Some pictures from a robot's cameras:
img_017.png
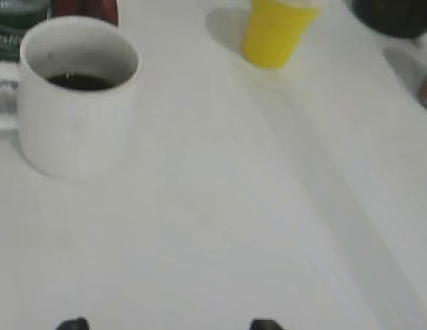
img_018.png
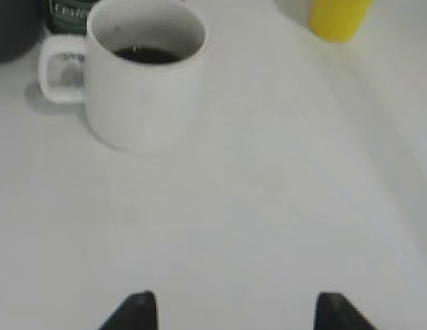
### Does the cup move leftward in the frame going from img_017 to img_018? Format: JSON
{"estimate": "no"}

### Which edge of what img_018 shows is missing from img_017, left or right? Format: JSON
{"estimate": "left"}

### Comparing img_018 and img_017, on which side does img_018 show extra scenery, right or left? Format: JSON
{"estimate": "left"}

